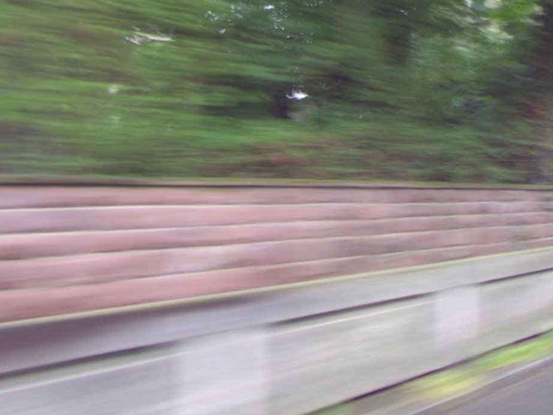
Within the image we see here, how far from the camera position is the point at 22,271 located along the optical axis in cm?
447

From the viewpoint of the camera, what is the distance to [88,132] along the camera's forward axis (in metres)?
5.29

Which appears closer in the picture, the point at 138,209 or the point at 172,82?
the point at 138,209

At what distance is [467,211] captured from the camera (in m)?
7.94

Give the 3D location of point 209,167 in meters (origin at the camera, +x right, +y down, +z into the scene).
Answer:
(-0.73, -0.42, 6.66)

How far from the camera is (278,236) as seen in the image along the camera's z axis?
591 cm

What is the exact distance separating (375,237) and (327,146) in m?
1.17

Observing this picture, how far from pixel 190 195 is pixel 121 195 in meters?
0.62

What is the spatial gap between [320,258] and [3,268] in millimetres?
2969

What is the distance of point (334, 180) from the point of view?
636 cm

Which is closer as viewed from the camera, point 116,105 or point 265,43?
point 116,105

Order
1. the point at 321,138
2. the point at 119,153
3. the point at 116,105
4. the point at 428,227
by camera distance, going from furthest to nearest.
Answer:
the point at 428,227 → the point at 321,138 → the point at 119,153 → the point at 116,105

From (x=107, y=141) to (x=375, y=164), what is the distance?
3.64 metres

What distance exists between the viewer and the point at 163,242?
5.17 meters

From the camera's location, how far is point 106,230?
4859mm

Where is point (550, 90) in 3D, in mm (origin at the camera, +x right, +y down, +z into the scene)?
(4702, -1930, 9792)

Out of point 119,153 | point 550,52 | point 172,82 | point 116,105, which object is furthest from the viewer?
point 550,52

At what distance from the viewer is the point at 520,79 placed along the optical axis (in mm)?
9960

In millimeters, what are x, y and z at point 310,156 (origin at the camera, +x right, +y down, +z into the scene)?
(403, -578, 6980)

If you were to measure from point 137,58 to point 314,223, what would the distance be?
2.45 meters

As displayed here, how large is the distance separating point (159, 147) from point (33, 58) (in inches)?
50.3

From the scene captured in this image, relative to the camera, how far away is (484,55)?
1010 centimetres

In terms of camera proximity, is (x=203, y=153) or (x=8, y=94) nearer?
(x=8, y=94)
